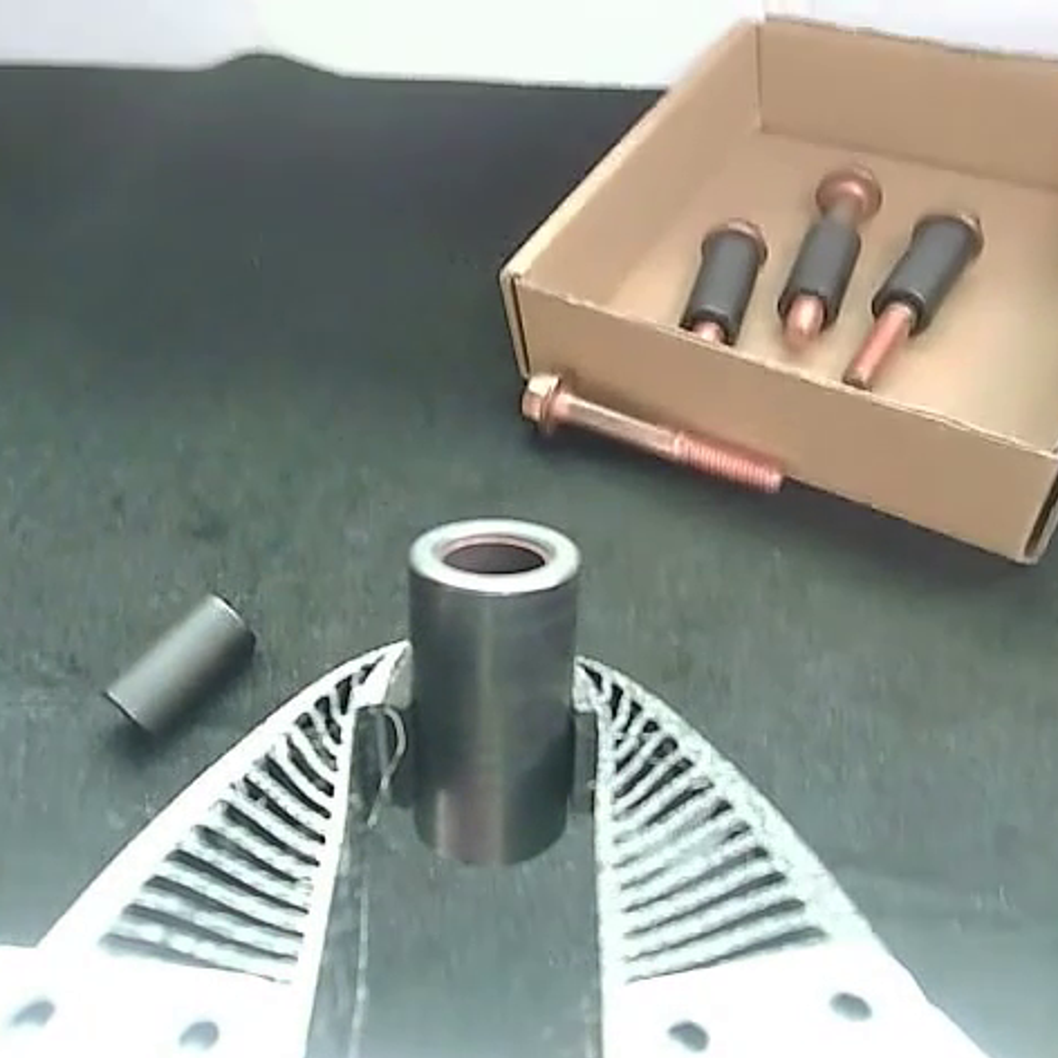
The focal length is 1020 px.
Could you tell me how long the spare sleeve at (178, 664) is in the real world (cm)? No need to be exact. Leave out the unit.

4

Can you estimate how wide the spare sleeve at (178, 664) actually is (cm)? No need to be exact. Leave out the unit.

2

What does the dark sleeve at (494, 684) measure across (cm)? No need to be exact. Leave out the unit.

2

